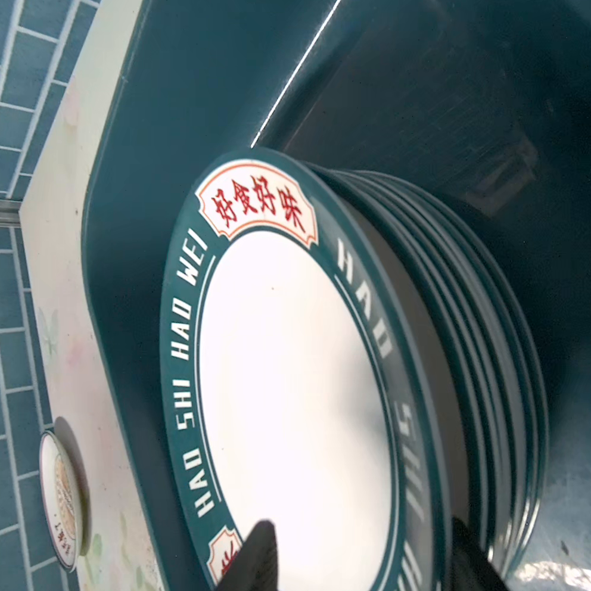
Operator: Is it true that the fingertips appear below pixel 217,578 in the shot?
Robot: no
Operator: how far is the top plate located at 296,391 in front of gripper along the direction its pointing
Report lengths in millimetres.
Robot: 55 mm
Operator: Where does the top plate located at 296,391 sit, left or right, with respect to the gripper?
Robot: left
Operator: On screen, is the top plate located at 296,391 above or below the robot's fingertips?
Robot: above
